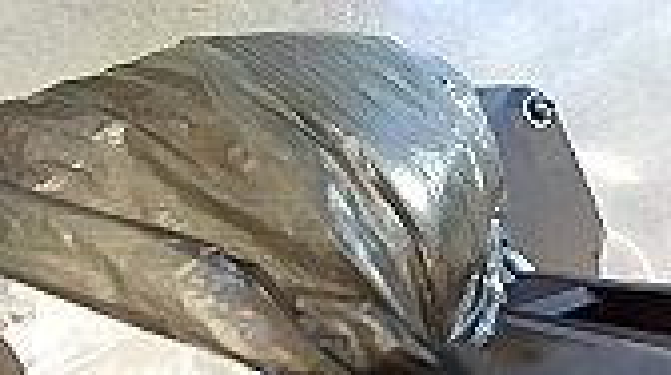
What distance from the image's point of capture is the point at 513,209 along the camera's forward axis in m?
0.524

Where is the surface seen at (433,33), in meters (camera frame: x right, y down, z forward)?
(0.243, -0.383, 0.900)

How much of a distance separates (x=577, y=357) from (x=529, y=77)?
3.139 feet

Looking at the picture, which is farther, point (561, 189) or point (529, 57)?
point (529, 57)

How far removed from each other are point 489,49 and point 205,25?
68.8 cm

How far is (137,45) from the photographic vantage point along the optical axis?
0.710 metres

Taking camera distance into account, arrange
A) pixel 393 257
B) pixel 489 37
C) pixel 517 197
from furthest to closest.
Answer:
pixel 489 37
pixel 517 197
pixel 393 257

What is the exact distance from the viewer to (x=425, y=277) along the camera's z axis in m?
0.131

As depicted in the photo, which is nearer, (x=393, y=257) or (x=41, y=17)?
(x=393, y=257)

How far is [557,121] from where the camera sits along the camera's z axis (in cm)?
59.4

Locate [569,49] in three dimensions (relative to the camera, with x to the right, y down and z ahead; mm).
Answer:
(647, -383, 1003)

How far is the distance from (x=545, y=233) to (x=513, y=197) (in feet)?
0.241

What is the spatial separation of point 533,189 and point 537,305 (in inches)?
13.03

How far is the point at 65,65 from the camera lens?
0.670 meters

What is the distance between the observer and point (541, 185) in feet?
1.803

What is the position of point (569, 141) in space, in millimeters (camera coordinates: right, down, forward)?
(386, -76, 599)

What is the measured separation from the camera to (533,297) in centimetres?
27.7

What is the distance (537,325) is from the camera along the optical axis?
0.725 feet

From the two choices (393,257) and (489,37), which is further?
(489,37)

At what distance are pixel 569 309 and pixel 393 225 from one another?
20.9cm

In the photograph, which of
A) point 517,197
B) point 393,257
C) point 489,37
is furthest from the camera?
point 489,37

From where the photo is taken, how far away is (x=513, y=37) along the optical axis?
0.967 meters

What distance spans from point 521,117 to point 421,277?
1.684 ft
